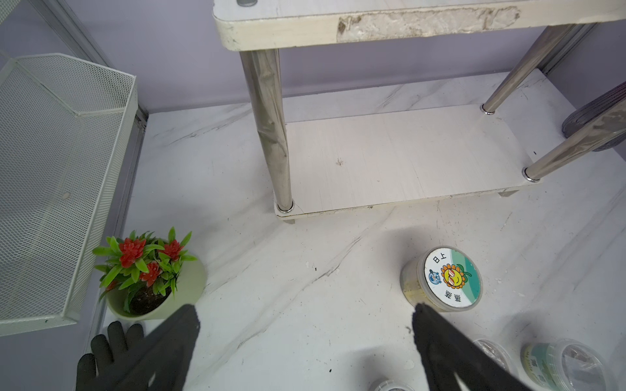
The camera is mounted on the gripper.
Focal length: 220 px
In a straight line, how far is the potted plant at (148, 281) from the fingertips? 27.8 centimeters
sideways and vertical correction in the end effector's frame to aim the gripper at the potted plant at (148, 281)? left by 20.1 centimeters; down by 13.2 centimeters
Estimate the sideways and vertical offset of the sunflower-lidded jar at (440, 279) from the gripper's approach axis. right by 18.6 centimeters; down by 15.3 centimeters
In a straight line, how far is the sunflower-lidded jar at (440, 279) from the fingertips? 29.0 centimeters
